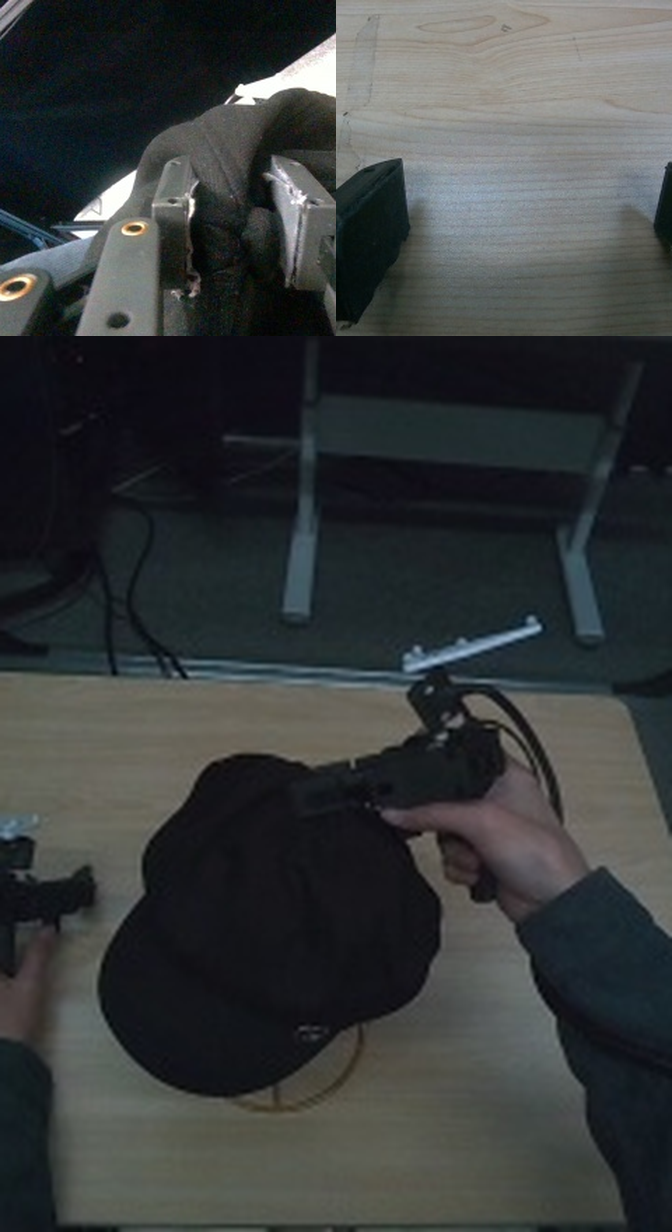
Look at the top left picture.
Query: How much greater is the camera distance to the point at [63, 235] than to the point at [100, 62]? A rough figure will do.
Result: The gap is 39 centimeters.
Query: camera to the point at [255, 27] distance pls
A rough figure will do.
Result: 111 centimeters or so.
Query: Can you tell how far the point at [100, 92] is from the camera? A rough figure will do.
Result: Roughly 121 centimeters.
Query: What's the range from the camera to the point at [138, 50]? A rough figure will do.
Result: 113 centimeters, roughly.
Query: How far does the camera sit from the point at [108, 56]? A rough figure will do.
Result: I'd say 113 centimeters.
